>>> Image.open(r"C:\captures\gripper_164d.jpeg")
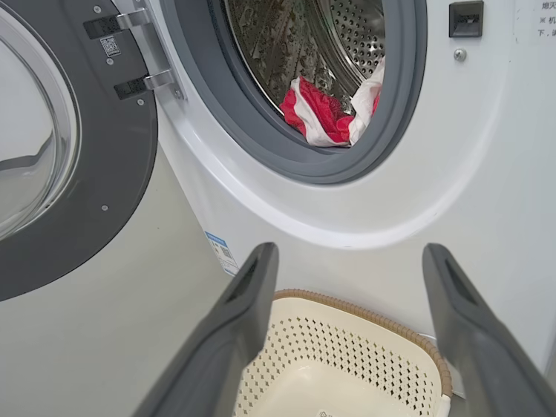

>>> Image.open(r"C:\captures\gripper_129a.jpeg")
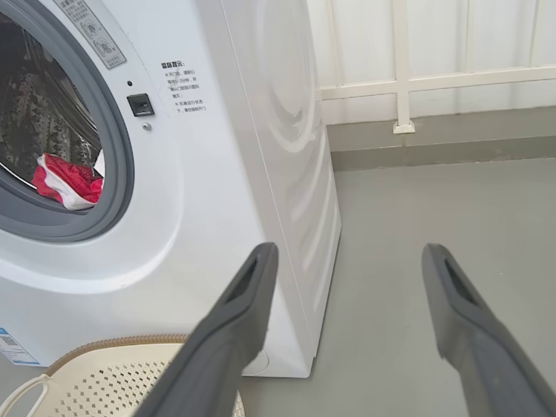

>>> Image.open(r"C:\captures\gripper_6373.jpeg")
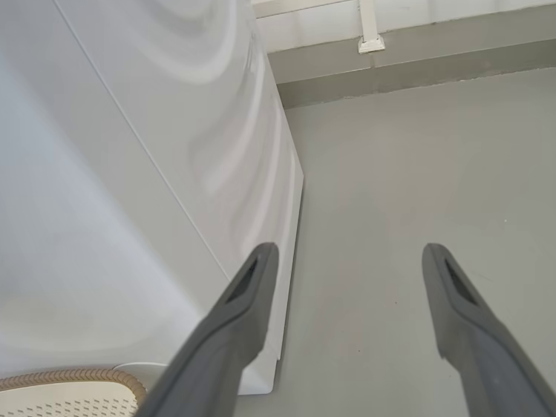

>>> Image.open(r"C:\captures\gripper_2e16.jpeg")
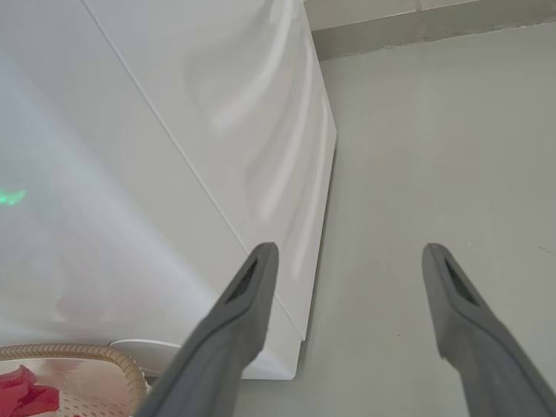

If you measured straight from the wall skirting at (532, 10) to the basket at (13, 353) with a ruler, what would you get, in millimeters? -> about 1006mm
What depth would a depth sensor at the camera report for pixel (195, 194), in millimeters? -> about 235mm
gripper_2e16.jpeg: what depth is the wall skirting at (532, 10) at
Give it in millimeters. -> about 676mm
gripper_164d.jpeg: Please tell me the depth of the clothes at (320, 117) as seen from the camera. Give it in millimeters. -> about 469mm
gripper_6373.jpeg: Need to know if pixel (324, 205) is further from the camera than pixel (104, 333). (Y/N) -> Y
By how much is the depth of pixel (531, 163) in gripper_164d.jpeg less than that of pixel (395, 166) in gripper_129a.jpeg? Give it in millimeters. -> 909mm
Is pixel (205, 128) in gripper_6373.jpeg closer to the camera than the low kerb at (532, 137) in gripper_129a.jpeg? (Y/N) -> Y
